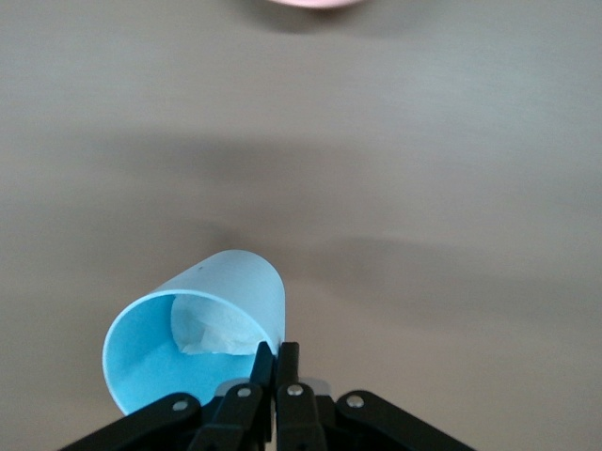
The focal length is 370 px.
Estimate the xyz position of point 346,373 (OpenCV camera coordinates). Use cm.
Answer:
(3.9, 13.4, 33.0)

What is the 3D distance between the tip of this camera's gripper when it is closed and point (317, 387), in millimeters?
172

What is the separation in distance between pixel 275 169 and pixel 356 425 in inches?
8.31

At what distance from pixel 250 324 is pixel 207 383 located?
0.038 m

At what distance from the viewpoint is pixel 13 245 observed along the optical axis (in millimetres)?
331

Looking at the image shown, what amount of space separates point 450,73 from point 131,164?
25.3 cm

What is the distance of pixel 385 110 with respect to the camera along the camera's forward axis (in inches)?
10.31

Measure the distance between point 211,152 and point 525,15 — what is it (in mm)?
237

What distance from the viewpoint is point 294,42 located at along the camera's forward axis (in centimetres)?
25.6

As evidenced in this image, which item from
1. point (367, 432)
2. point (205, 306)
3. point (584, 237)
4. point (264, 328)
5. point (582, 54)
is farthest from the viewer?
point (584, 237)

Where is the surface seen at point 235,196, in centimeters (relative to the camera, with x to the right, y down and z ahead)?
(-5.4, -2.4, 29.4)

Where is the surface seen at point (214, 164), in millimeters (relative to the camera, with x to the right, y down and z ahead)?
(-70, -49, 288)

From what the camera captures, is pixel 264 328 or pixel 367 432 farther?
pixel 264 328

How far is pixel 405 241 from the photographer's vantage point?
0.288 meters

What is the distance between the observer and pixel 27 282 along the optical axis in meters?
0.342

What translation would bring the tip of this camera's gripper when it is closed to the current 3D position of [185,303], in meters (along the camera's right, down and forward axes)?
(-0.057, -0.016, 0.044)

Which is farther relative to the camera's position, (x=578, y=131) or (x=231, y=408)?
(x=578, y=131)

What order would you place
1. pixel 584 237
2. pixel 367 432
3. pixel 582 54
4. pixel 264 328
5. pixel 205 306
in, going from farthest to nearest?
1. pixel 584 237
2. pixel 582 54
3. pixel 205 306
4. pixel 264 328
5. pixel 367 432

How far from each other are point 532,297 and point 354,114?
20.4cm

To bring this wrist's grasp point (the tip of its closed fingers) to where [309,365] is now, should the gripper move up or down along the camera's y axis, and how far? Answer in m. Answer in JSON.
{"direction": "down", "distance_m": 0.066}

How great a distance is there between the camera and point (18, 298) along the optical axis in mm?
348

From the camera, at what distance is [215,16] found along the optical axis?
0.256 meters

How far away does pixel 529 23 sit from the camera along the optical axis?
236 millimetres

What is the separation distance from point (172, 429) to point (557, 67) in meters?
0.300

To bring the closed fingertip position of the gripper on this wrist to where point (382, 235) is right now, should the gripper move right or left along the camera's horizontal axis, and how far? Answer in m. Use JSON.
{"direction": "right", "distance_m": 0.073}

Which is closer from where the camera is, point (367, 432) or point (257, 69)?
point (367, 432)

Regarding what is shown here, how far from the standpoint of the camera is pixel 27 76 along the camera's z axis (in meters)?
0.284
